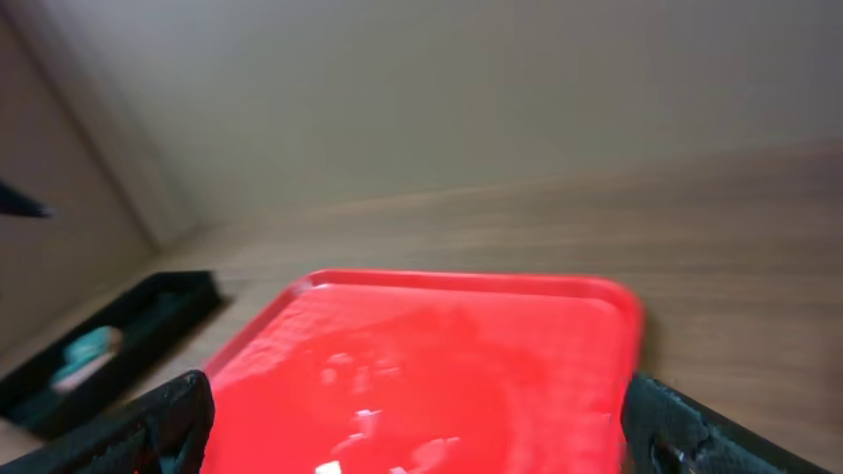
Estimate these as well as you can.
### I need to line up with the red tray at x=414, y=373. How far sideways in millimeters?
4 mm left.

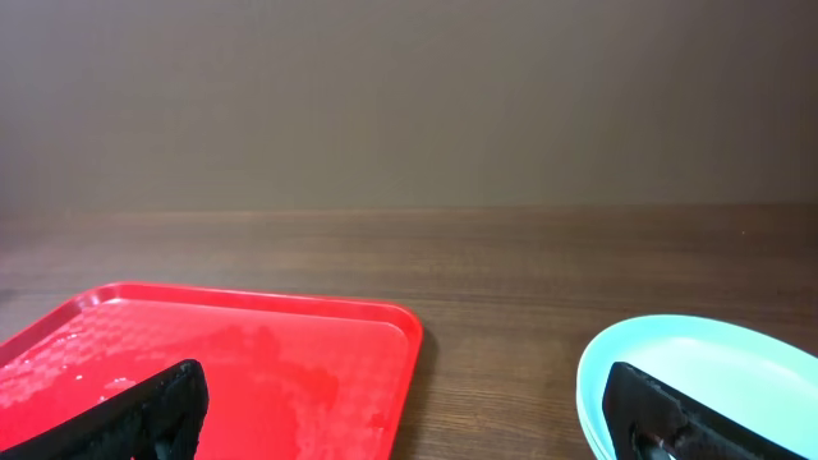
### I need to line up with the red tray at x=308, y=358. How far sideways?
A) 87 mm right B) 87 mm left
B

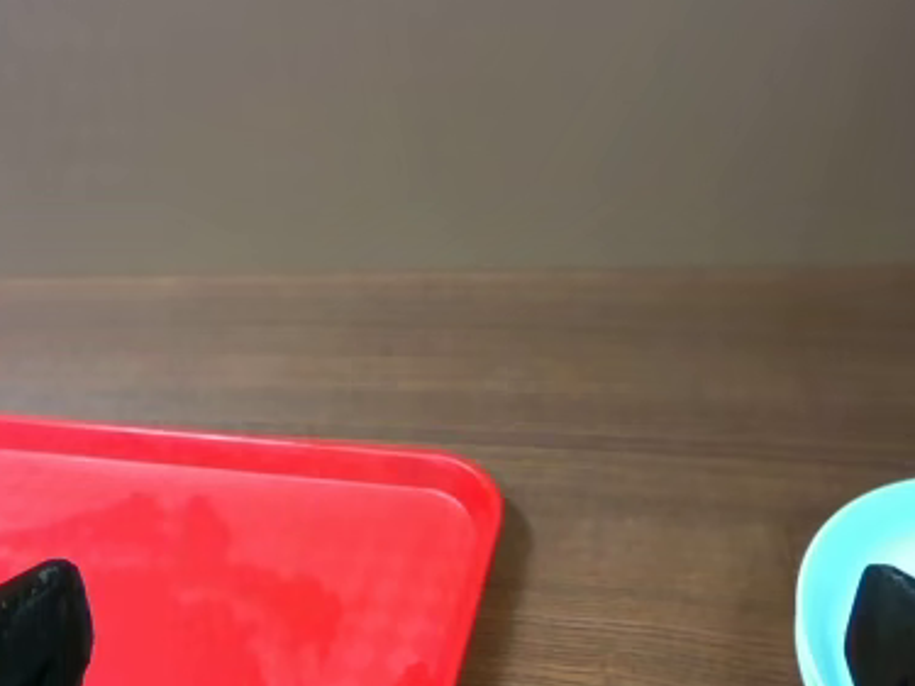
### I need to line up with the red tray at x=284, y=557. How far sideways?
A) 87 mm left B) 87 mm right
A

